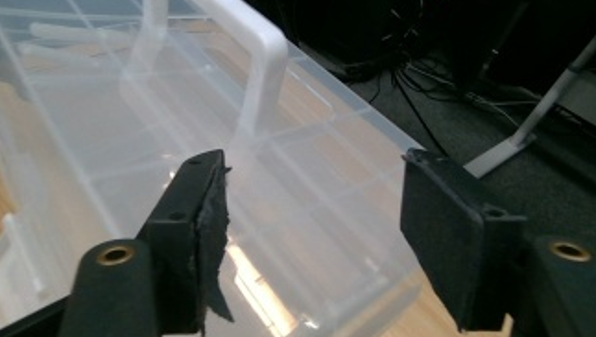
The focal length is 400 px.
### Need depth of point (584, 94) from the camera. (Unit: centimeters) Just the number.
137.8

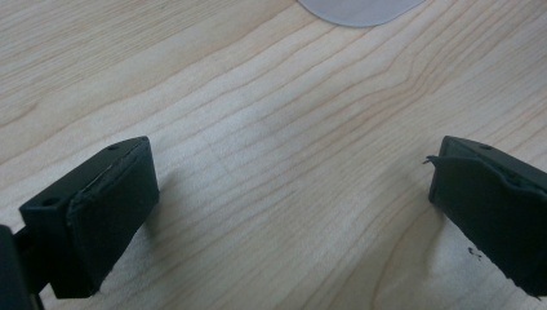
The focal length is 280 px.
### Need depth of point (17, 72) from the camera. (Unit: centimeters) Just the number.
11.6

